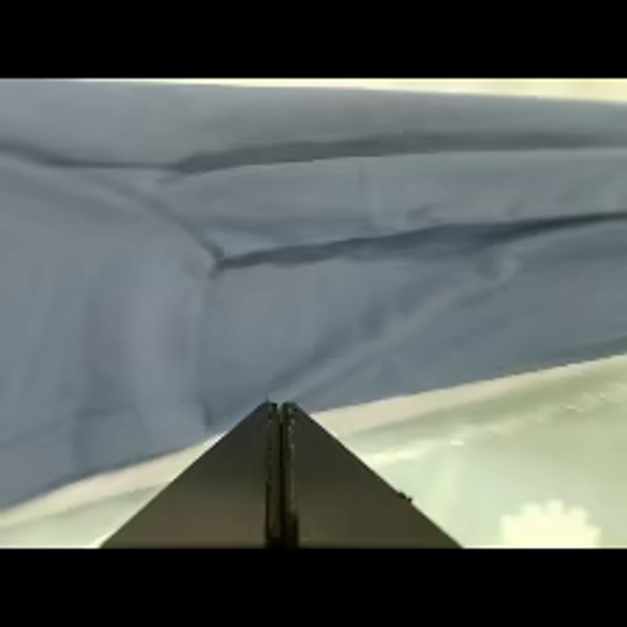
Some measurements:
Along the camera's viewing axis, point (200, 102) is 33cm out.
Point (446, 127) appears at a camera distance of 41cm.
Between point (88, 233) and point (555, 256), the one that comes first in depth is point (88, 233).
